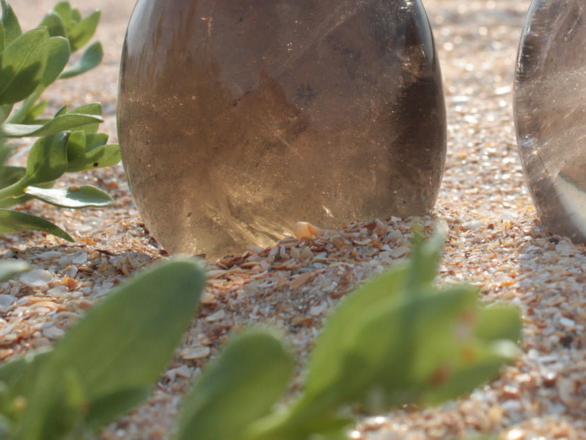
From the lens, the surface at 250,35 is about 0.23 m away.
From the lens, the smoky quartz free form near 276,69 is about 0.24 m away.
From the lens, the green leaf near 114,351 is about 0.16 m away.
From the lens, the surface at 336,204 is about 0.24 m away.
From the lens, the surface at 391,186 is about 0.25 m away.
